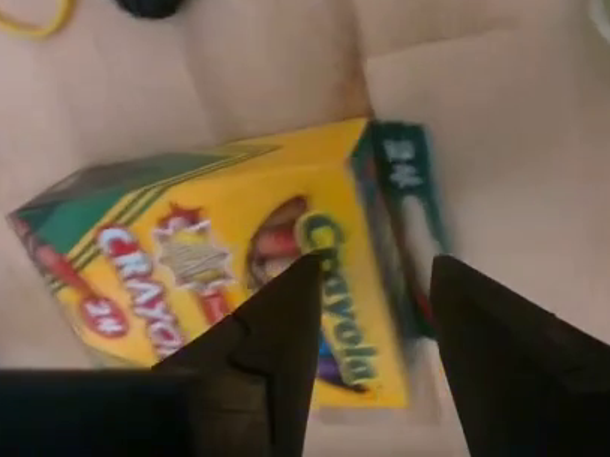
**Is the target, the crayon box at (231, 255), left or right of where the fingers are?**
The crayon box at (231, 255) is positioned to the gripper's left.

**Ignoring left-right and up-down, how far ahead of the fingers along the gripper's pointing direction is the crayon box at (231, 255)?**
The remaining forward travel before the fingers are even with the crayon box at (231, 255) is 0.006 meters.

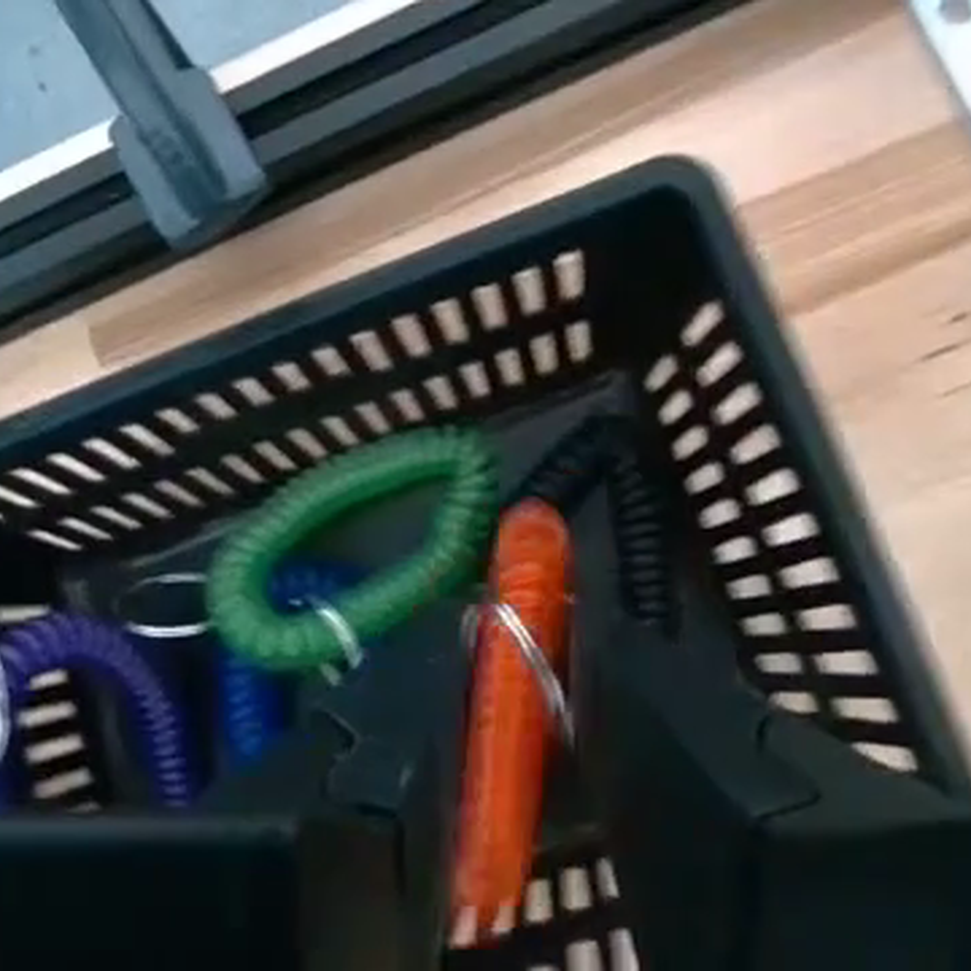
**Is the target, the black bin at (756, 462), left or right of where the fingers are?**
The black bin at (756, 462) is positioned to the gripper's right.

**Ignoring left-right and up-down, how far ahead of the fingers along the gripper's pointing direction is the black bin at (756, 462)?**
The remaining forward travel before the fingers are even with the black bin at (756, 462) is 0.034 meters.

